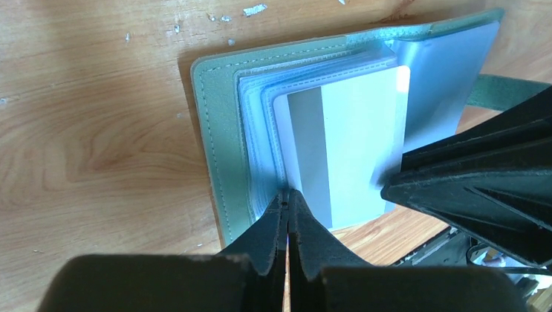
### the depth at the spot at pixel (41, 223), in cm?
10.5 cm

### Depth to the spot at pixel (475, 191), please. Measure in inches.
5.3 in

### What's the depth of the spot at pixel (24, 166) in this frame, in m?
0.096 m

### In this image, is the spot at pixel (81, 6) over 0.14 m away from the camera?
no

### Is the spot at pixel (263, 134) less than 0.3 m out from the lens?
yes

